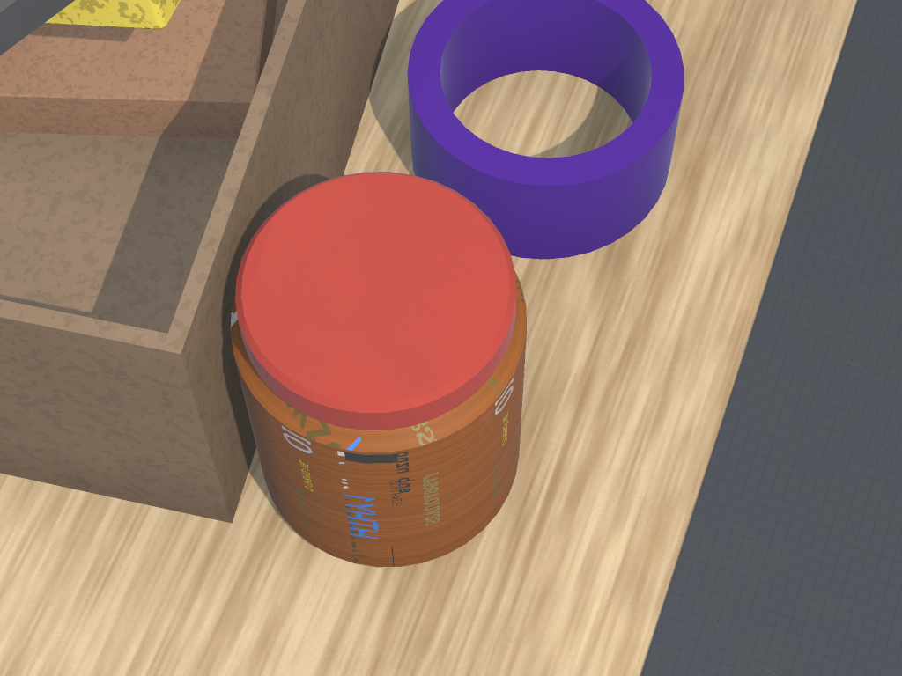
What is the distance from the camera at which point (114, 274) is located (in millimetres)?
630

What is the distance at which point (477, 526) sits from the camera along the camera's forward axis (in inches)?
22.43

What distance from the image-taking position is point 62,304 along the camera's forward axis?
24.57 inches

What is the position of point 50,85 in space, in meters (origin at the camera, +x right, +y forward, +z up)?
(-0.150, 0.642, 0.094)

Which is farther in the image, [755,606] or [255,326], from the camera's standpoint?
[755,606]

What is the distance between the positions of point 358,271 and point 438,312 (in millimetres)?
27

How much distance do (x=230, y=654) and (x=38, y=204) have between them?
0.635 feet

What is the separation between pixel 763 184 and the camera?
65.1 centimetres

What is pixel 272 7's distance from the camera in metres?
0.679

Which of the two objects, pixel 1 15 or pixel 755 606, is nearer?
pixel 1 15

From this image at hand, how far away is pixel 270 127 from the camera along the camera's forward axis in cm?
53.0

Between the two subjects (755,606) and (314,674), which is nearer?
(314,674)

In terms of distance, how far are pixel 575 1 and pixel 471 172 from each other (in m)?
0.087

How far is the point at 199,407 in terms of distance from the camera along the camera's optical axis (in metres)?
0.511

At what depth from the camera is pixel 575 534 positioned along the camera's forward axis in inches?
22.89

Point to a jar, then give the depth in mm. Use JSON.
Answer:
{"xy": [382, 365], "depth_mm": 484}

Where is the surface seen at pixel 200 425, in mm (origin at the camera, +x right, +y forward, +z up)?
(-76, 520, -26)

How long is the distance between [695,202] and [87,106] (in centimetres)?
23.1
